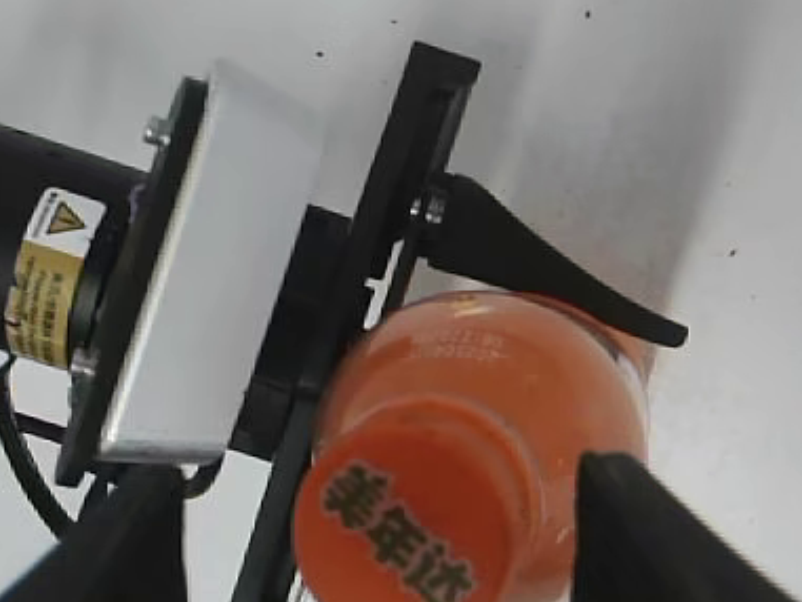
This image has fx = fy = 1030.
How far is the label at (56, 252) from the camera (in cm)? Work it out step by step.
Actual size ≈ 4.3 cm
Opposite edges: (31, 358), (71, 192)
Apparent size = √((71 - 31)² + (358 - 192)²) = 171 px
Distance from the camera = focal length × actual size / apparent size = 1030 × 4.3 / 171 = 25.9 cm
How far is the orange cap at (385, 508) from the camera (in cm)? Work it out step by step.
Actual size ≈ 2.8 cm
Opposite edges: (306, 478), (513, 558)
Apparent size = √((513 - 306)² + (558 - 478)²) = 222 px
Distance from the camera = focal length × actual size / apparent size = 1030 × 2.8 / 222 = 13.0 cm
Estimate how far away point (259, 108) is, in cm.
18.0
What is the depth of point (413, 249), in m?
0.26
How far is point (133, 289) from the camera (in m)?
0.18
